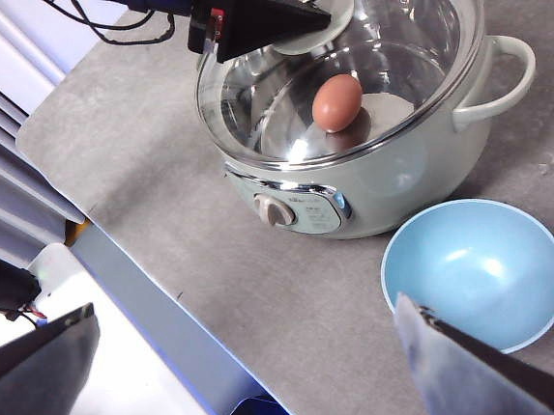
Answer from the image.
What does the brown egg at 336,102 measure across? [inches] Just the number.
2.1
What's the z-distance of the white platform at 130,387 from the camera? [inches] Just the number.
17.9
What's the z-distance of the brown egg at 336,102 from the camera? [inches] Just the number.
15.7
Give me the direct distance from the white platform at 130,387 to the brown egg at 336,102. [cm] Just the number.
35.1
